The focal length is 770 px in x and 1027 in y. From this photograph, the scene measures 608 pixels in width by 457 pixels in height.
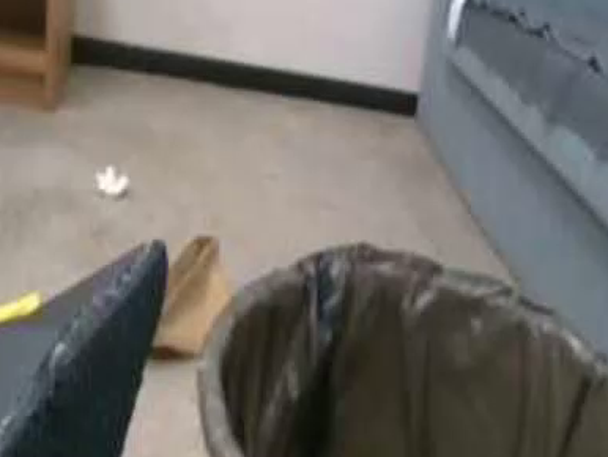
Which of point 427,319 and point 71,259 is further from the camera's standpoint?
point 71,259

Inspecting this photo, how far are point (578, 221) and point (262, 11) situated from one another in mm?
932

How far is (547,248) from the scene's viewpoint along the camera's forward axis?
105.8 centimetres

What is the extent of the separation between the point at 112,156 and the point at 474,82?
0.618 metres

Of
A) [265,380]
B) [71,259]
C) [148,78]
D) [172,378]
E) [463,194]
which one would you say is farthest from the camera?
[148,78]

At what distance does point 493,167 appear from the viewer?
4.198 ft

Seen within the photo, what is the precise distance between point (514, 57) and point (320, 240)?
36.9cm

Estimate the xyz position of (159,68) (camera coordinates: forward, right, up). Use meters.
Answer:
(1.723, -0.302, 0.258)

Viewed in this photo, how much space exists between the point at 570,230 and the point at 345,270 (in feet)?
2.024

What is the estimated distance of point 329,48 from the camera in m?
1.756

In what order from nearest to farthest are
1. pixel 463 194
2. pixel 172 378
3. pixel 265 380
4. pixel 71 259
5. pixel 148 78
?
pixel 265 380 < pixel 172 378 < pixel 71 259 < pixel 463 194 < pixel 148 78

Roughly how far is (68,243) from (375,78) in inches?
36.40

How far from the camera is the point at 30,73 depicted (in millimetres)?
1431

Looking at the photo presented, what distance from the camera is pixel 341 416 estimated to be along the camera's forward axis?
1.585ft

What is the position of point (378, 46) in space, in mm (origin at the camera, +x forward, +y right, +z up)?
(1771, 178, 312)

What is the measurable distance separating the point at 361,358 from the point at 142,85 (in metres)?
1.256

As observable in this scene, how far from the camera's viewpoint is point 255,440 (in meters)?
0.432

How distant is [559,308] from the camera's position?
40.22 inches

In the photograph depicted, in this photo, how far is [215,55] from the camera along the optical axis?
1.729 meters

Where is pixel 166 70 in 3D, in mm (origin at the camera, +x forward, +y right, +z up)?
(1722, -289, 255)

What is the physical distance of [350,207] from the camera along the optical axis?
132.8 cm

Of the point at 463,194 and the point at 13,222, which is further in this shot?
the point at 463,194

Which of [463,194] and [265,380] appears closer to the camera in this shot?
[265,380]
